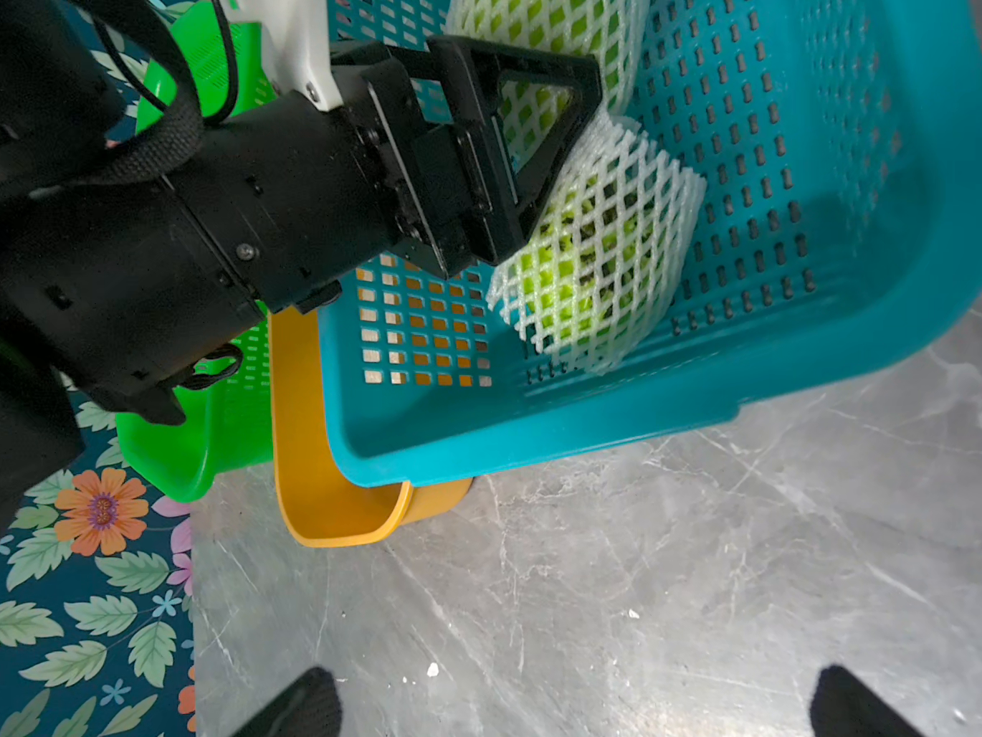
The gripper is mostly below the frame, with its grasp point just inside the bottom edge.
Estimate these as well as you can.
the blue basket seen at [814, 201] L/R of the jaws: right
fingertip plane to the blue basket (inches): 6.5
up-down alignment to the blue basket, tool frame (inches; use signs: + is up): 2.9
